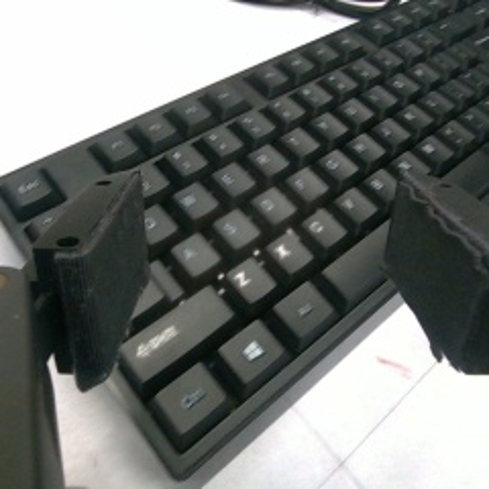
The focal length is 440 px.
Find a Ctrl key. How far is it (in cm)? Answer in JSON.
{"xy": [192, 402], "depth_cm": 13.0}
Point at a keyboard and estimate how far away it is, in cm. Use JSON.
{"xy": [449, 88], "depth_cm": 22.8}
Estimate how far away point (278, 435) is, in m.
0.144
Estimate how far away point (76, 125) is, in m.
0.212
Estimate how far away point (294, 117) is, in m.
0.200
